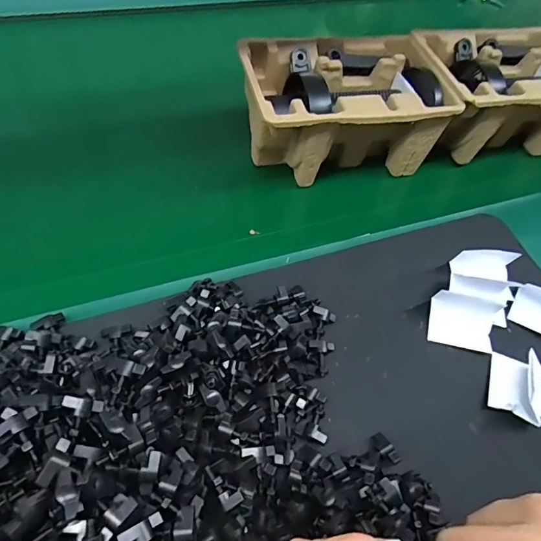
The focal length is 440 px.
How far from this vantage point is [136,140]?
1.016m

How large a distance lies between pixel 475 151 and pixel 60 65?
830 mm

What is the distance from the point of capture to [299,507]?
0.303 meters

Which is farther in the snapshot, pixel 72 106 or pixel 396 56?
pixel 72 106

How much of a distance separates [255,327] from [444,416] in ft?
0.597

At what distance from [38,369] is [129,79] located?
80.1 centimetres

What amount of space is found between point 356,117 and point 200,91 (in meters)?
0.662

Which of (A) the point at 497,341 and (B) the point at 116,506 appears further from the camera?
(A) the point at 497,341

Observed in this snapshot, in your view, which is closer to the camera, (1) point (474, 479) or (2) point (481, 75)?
(1) point (474, 479)

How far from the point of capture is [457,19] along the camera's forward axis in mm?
922

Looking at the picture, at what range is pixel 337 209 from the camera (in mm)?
602

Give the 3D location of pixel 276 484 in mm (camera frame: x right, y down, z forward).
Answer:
(5, 159, 329)

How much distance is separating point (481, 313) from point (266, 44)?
364mm

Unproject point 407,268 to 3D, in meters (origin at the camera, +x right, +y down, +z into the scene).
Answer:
(0.144, -0.002, 0.467)

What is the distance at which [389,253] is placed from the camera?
1.549 ft

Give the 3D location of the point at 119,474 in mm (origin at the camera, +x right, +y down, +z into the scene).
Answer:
(-92, 124, 270)

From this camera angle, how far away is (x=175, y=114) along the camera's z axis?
3.297ft

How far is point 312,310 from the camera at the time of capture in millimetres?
410

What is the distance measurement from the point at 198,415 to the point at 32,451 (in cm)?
10.9

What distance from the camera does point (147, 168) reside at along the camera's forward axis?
3.429 feet

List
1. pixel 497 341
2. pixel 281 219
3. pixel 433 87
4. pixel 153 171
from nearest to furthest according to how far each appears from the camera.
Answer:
pixel 497 341
pixel 433 87
pixel 281 219
pixel 153 171

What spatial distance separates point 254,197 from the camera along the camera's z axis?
23.65 inches

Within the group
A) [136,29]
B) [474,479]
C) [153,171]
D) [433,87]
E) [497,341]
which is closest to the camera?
[474,479]
